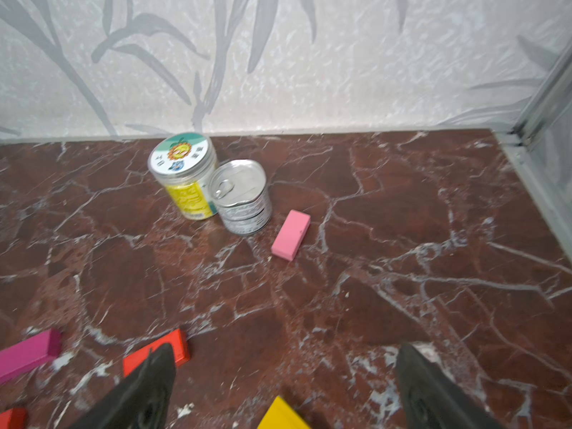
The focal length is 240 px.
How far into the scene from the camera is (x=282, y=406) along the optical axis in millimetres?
213

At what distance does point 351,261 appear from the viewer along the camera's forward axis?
299 millimetres

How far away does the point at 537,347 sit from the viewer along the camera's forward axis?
23.1 centimetres

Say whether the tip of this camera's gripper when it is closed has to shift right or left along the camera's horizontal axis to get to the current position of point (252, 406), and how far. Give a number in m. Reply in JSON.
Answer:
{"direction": "left", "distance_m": 0.032}

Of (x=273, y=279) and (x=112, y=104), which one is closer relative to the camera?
(x=273, y=279)

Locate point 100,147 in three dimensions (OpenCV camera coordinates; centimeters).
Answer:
(-38.0, -12.8, 49.0)

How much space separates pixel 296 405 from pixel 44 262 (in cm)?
39.0

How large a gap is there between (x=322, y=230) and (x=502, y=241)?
0.217 m

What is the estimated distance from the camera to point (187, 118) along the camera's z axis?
1.619ft

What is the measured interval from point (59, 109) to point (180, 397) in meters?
0.596

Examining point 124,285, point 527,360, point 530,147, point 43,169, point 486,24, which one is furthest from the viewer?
point 43,169

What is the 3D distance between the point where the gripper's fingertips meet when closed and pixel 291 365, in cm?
17.3

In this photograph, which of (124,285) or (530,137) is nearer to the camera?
(124,285)

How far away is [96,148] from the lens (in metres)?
0.489

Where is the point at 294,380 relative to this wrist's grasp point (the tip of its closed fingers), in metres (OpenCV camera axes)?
(0.008, 0.100, 0.140)

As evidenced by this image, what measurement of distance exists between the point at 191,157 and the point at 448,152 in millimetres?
387

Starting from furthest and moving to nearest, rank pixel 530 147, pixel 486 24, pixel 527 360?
pixel 530 147 > pixel 486 24 > pixel 527 360

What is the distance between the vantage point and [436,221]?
318 mm

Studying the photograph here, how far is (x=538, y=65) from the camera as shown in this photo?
0.371 meters

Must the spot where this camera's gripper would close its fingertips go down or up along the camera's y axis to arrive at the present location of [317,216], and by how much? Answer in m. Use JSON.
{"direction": "up", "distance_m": 0.048}

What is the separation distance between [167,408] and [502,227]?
38.7 cm

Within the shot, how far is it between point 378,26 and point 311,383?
0.440 metres

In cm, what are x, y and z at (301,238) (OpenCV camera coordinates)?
(2.1, 3.1, 32.2)

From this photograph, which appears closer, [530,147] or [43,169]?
[530,147]

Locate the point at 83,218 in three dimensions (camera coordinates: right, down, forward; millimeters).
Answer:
(-325, 6, 383)

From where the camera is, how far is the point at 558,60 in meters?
0.361

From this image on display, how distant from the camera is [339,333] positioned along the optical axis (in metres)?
0.254
